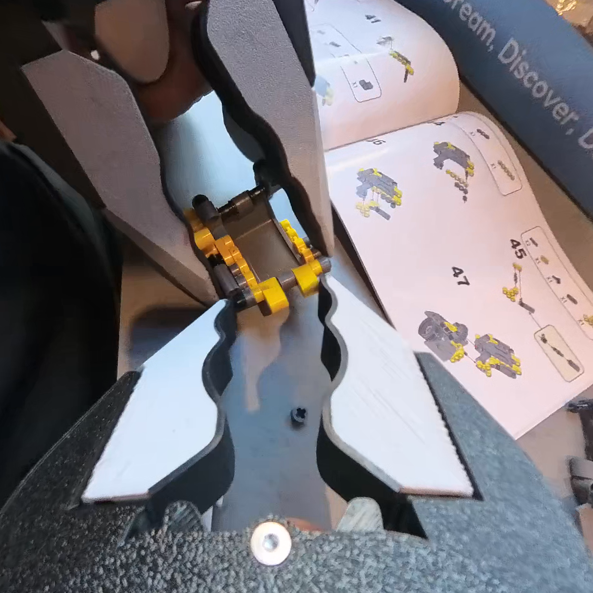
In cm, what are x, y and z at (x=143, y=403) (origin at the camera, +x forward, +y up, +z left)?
(7.6, -2.5, 3.6)

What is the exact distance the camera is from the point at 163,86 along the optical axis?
0.465 ft

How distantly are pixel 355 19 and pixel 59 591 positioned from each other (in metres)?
0.310

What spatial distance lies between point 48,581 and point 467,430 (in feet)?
0.262

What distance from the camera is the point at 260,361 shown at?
0.511 feet

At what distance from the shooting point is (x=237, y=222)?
0.520ft

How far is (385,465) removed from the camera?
0.066 m

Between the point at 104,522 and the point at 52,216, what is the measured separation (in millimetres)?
158

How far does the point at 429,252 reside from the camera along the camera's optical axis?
19.4cm

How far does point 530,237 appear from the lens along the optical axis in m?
0.217

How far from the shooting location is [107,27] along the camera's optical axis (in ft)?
0.377

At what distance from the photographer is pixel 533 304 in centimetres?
20.2

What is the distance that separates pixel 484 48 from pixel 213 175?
197mm

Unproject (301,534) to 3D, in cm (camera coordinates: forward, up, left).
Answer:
(5.1, -3.7, 0.0)

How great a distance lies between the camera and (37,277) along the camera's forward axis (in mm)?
141

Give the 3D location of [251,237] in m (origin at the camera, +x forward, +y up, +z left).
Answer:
(0.165, 0.027, 0.023)
